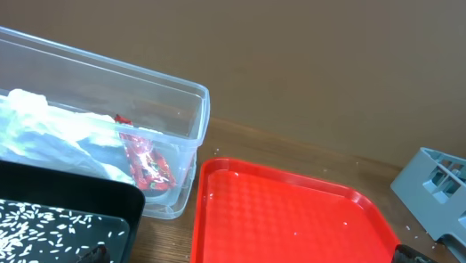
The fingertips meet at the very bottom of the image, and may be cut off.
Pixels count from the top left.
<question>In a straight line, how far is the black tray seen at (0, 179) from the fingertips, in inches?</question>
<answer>I'd put it at 11.7 in.</answer>
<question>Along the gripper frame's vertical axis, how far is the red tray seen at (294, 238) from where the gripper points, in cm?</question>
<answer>The up/down move of the end effector in its own frame that lines it up with the red tray seen at (294, 238) is 18.7 cm down.</answer>
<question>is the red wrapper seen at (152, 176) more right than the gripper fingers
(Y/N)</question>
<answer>N</answer>
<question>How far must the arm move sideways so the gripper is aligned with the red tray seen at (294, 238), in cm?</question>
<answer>Should be 5.5 cm to the right.</answer>
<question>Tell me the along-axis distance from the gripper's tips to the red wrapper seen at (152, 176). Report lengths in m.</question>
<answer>0.195 m in the pointing direction.</answer>
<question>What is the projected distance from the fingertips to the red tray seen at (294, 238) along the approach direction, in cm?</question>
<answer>22.0 cm ahead.</answer>
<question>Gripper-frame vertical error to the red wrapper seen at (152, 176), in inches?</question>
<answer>Move 3.1 in down.</answer>
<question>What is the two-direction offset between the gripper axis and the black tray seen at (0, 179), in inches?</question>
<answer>It's 9.5 in to the left and 2.6 in down in the gripper's frame.</answer>
